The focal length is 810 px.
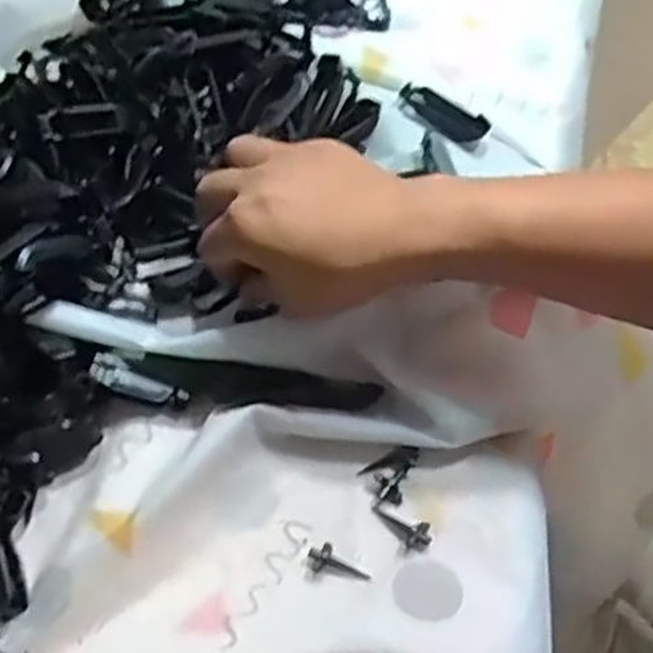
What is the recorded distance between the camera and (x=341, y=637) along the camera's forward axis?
34.8 cm

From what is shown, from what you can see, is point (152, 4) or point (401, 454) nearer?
point (401, 454)

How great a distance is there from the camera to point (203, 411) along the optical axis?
1.380ft

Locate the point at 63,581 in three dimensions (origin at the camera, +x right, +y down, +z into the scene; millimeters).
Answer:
(-120, 118, 370)

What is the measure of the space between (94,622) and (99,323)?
0.146m

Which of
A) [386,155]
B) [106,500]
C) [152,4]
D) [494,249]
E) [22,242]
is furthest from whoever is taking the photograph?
[152,4]

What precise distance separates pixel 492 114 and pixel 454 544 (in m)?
0.257

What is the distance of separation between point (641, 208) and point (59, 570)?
0.302 m

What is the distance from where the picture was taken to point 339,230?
360 millimetres

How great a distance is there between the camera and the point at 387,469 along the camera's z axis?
397 millimetres

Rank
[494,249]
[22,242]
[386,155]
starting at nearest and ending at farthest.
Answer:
[494,249] → [22,242] → [386,155]

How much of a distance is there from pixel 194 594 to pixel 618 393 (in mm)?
231

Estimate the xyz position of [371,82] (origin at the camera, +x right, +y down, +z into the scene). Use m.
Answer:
(0.029, -0.146, 0.509)

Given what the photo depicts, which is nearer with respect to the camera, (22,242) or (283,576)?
(283,576)

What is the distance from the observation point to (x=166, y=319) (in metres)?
0.453

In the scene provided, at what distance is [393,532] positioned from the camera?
382 millimetres

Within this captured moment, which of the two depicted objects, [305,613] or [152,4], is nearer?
[305,613]

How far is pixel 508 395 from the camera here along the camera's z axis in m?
0.411

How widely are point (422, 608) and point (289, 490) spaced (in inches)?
3.51

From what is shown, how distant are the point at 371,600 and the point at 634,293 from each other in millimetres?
180

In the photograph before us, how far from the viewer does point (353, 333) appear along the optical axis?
0.404 metres

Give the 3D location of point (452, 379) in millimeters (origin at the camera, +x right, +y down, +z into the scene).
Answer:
(65, 28, 410)

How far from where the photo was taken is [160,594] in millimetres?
374
